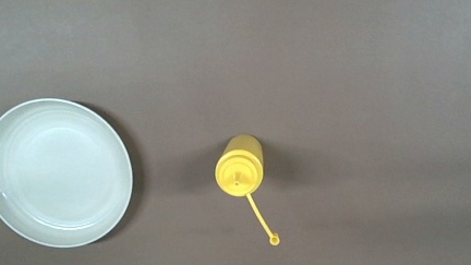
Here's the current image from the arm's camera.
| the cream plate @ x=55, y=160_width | 20 centimetres |
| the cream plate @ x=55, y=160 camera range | 56 centimetres |
